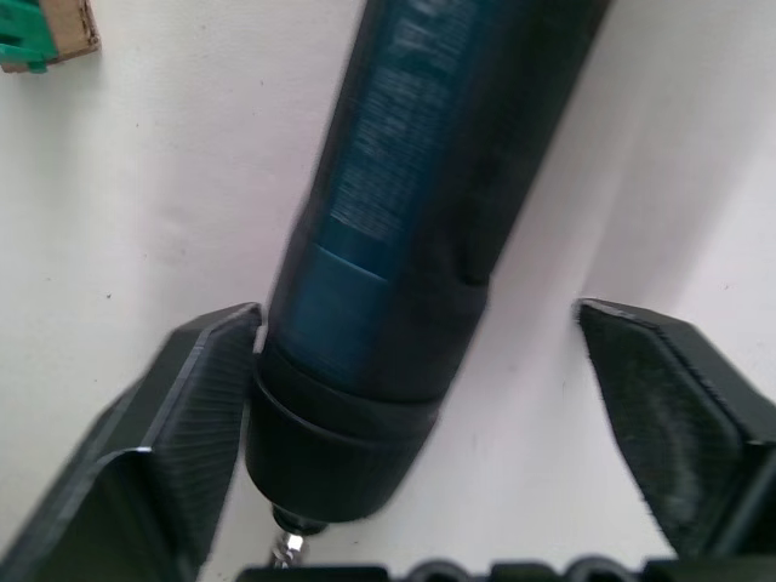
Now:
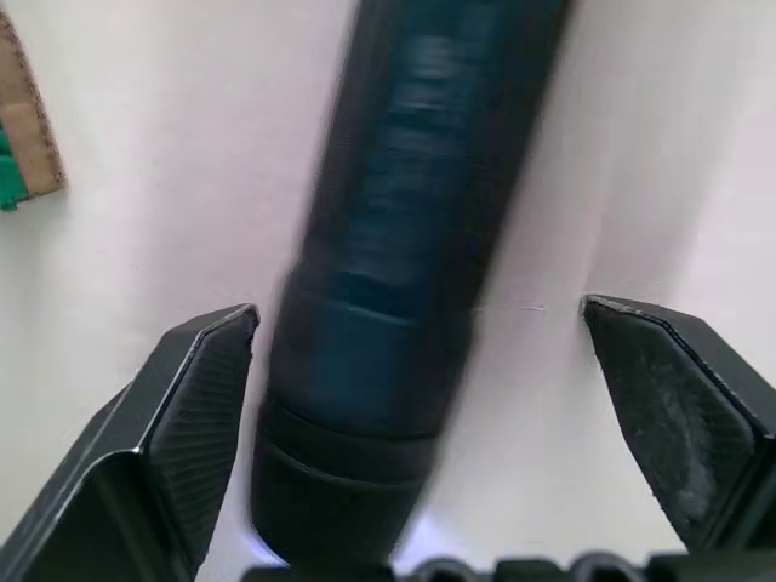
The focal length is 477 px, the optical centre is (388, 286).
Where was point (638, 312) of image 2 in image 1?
on the gripper
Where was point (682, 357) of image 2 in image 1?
on the gripper
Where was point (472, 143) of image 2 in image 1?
moved
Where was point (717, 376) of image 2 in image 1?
on the gripper
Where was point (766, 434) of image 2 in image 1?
on the gripper
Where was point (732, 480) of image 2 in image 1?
on the gripper
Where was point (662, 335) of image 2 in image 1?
on the gripper
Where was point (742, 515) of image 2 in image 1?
on the gripper
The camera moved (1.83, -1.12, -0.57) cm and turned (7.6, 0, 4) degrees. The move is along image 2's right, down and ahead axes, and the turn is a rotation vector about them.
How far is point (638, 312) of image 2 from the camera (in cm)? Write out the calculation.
Same point in image 1: it moves with the camera, so can't triangulate
Estimated depth: about 8.2 cm
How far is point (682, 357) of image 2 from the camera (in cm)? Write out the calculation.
Same point in image 1: it moves with the camera, so can't triangulate
Estimated depth: about 6.9 cm
